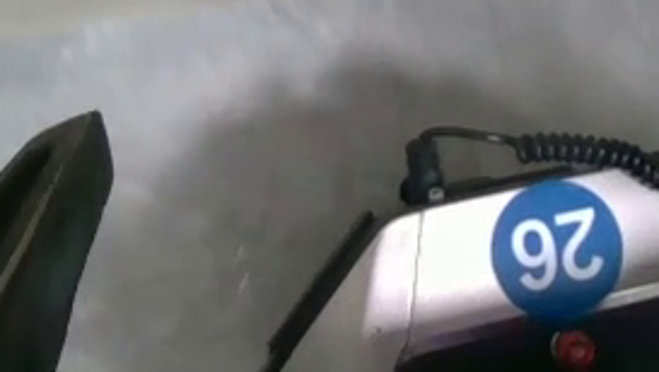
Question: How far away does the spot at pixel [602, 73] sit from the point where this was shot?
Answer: 81.9 cm.

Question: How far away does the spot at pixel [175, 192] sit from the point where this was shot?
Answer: 74.0 cm.

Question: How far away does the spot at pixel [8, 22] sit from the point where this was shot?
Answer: 58.5 cm.

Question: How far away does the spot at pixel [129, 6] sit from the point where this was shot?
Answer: 60.2 cm.

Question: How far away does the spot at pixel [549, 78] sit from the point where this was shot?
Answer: 80.8 cm.

